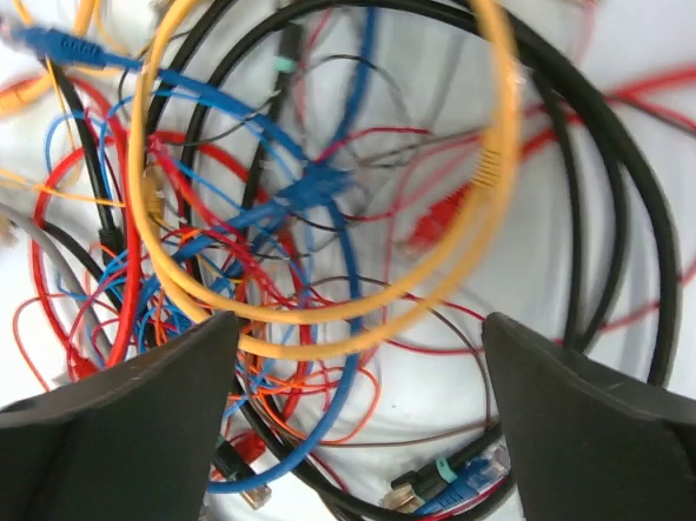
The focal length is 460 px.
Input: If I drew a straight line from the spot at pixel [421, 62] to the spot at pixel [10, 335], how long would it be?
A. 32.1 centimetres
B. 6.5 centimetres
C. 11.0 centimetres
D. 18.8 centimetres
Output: A.
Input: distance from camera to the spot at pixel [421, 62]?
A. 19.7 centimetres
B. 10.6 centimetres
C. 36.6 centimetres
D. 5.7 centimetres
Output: A.
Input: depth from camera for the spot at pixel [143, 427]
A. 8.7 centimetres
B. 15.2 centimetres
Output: A.
